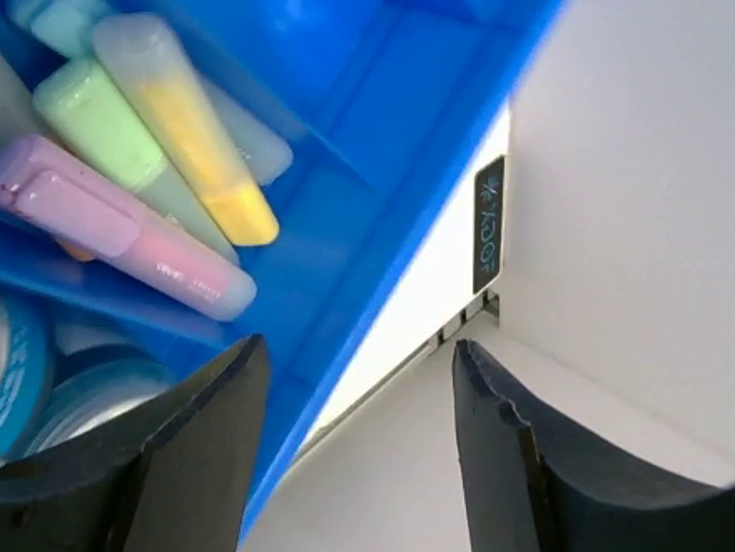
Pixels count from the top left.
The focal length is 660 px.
<question>What's the z-distance of pixel [132, 216] from the camera in centimetres?</question>
<answer>21.5 cm</answer>
<question>How far does pixel [650, 253] lie from the point of view of this shot in centimetres?</question>
<answer>41.1 cm</answer>
<question>Depth to pixel [52, 340], please. Give it in centimetres.</question>
<answer>20.0 cm</answer>
<question>Check whether pixel [114, 256] lies at a greater depth than pixel [316, 79].</question>
<answer>no</answer>
<question>What is the Euclidean distance between pixel [259, 97] and pixel [358, 256] in centimetres?</question>
<answer>7.3 cm</answer>
<question>What's the depth of pixel [259, 97] in this frame in centimetres?</question>
<answer>22.3 cm</answer>
<question>Looking at this photo, what's the depth of pixel [358, 256] in centimetres?</question>
<answer>26.2 cm</answer>
<question>In the actual world, pixel [650, 253] is how far from pixel [316, 79] in centimetres?</question>
<answer>25.0 cm</answer>
